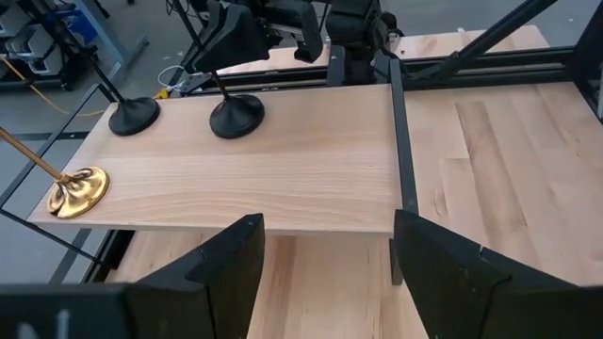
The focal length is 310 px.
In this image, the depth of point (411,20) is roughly 2306 millimeters.
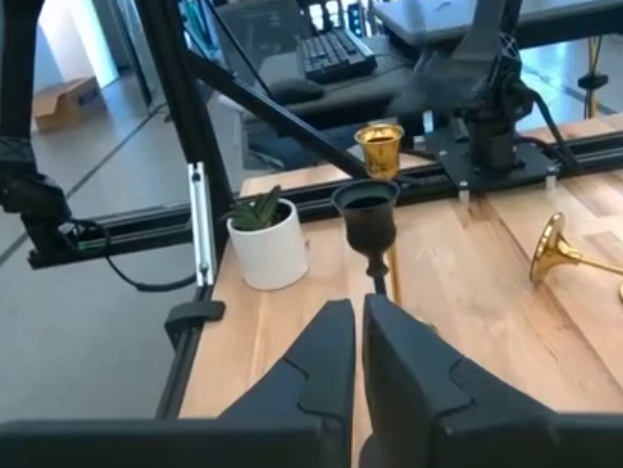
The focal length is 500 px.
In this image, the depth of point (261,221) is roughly 517 millimeters.
